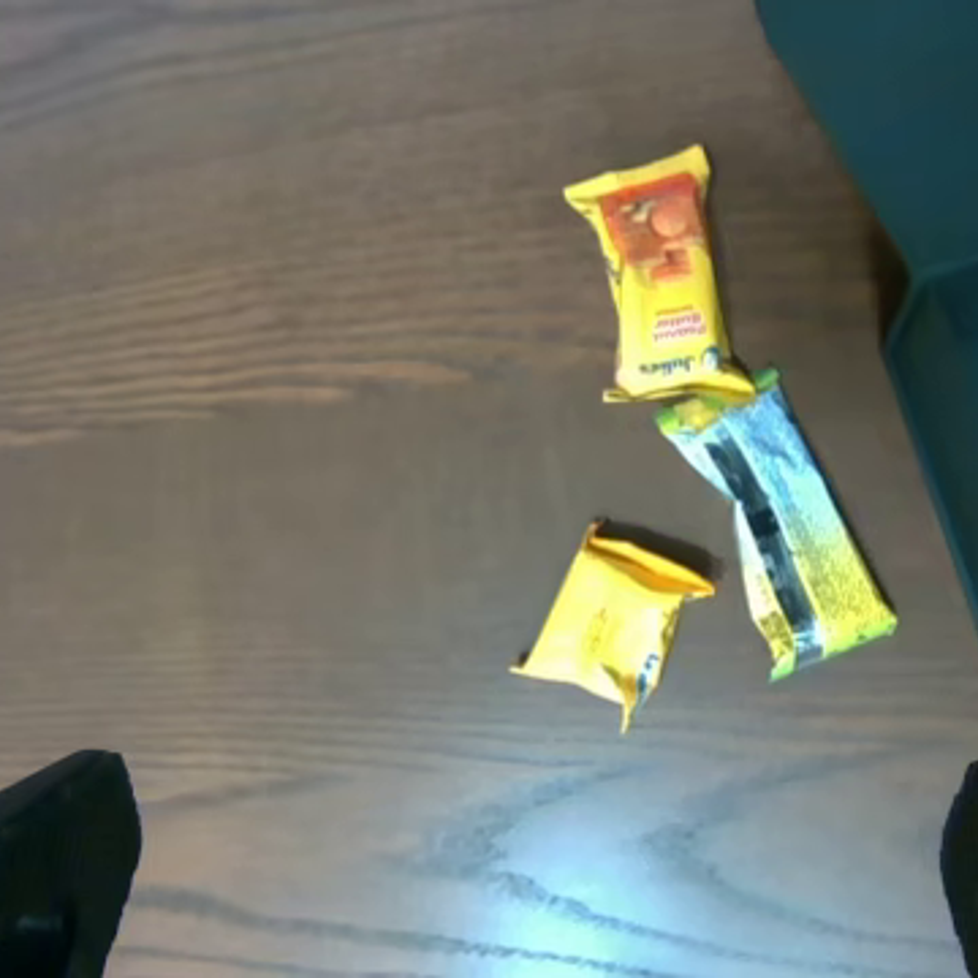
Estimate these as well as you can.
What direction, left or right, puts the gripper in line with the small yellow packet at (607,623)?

Right

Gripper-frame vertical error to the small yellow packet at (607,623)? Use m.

Down by 0.138 meters

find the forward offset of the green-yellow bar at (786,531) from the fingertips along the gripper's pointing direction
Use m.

0.240 meters

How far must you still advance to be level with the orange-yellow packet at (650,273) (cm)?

31.1 centimeters

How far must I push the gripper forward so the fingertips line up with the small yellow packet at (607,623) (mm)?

232 millimeters

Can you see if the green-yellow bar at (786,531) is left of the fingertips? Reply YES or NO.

NO

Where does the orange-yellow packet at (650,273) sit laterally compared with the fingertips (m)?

Right by 0.050 meters

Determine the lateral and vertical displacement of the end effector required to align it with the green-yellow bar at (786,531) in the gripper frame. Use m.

Right by 0.101 meters and down by 0.099 meters

